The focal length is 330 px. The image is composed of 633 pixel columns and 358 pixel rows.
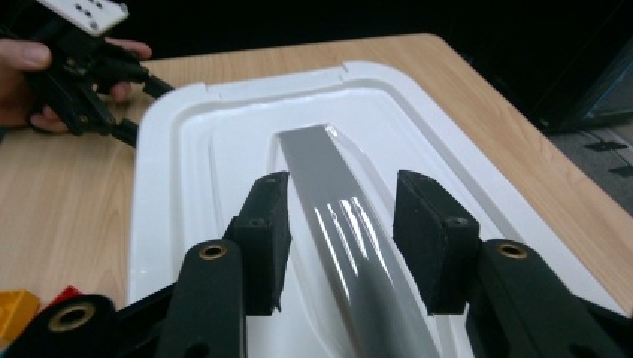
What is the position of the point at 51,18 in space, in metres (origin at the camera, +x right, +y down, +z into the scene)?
(-0.216, -0.131, 0.264)

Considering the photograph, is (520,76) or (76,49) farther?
(520,76)

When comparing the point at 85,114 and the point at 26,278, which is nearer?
the point at 26,278

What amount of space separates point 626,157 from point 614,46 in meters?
0.514

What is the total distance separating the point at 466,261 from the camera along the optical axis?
2.90 inches

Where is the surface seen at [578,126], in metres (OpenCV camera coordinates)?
(1.082, -0.217, 1.324)

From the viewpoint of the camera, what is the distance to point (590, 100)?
119.5 cm

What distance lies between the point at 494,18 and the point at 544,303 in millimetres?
1522

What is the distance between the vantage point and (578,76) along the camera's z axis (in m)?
1.109

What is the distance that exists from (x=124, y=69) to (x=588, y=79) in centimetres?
139.6

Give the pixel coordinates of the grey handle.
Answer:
(336, 202)

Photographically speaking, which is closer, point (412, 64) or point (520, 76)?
point (412, 64)

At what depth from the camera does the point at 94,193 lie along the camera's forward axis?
30.7 centimetres

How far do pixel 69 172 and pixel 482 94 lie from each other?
49.5cm

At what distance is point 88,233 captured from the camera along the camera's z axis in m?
0.279

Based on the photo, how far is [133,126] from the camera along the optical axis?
0.314 metres

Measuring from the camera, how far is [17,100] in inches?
12.56

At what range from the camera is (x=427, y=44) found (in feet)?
1.698
